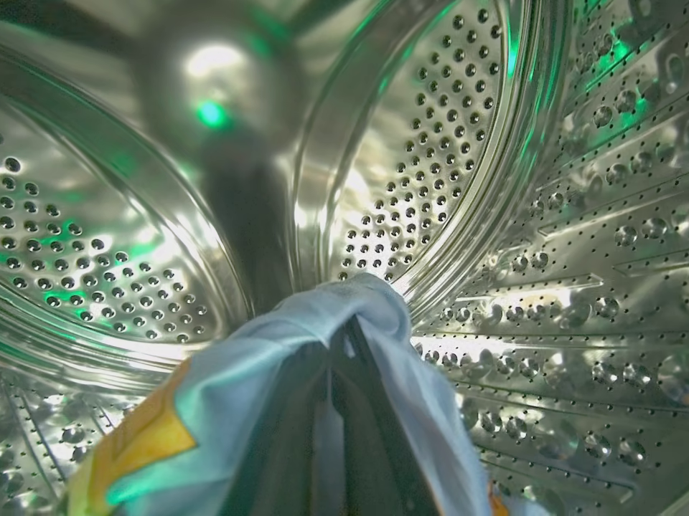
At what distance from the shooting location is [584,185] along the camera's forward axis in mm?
255

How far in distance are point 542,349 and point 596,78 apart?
196 mm

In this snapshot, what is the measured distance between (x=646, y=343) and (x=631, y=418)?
0.043 meters

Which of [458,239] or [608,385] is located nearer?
[608,385]

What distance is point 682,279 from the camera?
19.1 cm

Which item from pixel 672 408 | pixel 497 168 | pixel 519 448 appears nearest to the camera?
pixel 672 408

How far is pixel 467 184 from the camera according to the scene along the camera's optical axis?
31.5cm

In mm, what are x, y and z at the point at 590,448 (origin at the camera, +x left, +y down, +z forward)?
(-143, 111, 204)

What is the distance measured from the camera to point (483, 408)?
0.899 feet

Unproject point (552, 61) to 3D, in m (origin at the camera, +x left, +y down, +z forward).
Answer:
(-0.158, -0.150, 0.262)

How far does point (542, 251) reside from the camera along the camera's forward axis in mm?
279

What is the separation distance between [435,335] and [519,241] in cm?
11.5

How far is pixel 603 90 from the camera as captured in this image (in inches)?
9.30

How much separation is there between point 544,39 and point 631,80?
0.074m

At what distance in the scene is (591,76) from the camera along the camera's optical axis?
0.797 ft

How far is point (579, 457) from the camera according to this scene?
207mm

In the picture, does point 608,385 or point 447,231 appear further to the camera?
point 447,231

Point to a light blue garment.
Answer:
(252,373)
